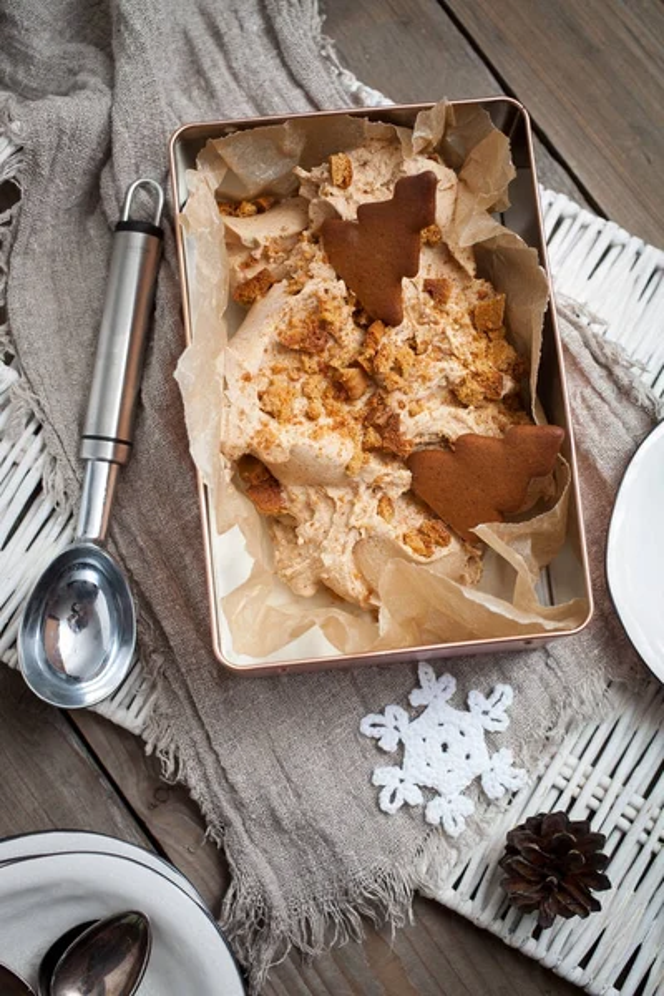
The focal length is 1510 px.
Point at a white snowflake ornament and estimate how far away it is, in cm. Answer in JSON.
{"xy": [444, 751], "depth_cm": 59.7}
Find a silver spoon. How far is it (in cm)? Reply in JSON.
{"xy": [83, 573], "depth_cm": 60.0}
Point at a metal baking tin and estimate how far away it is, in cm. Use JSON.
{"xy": [548, 380], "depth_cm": 58.3}
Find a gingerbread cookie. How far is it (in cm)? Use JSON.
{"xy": [483, 473], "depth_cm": 56.7}
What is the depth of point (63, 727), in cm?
61.4
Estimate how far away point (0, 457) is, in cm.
61.5
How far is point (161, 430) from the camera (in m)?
0.604
